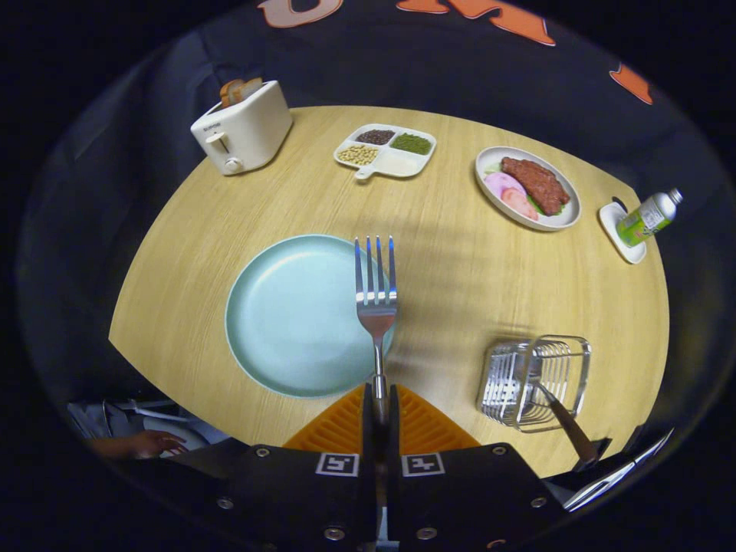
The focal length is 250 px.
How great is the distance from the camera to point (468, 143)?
0.410 m

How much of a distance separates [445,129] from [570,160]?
322 millimetres

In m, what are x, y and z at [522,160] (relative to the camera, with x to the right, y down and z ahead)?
(0.278, -0.249, 0.351)

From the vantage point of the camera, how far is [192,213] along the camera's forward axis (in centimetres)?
39.7

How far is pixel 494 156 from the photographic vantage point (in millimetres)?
368

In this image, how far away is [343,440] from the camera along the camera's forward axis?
0.262 ft

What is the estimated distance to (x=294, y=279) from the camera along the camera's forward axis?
11.89 inches

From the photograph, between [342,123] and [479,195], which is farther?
[342,123]

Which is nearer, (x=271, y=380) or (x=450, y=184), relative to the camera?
(x=271, y=380)

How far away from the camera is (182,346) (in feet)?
0.965

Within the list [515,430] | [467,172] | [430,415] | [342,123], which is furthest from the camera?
[342,123]

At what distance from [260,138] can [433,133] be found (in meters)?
0.340

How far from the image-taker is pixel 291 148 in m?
0.437

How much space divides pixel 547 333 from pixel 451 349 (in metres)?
0.135

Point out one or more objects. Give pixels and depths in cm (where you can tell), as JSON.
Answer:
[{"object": "steel fork", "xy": [376, 291]}, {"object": "brown-handled utensil", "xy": [579, 438]}, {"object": "wire cutlery holder", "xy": [535, 379]}, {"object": "toaster", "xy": [242, 127], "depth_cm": 30.4}, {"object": "table", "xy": [452, 261], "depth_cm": 30.6}, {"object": "plate", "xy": [292, 314], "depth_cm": 28.7}]

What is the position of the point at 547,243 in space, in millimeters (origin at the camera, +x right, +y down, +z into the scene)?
(263, -59, 301)

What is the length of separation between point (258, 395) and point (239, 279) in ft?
0.551

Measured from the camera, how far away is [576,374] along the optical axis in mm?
224
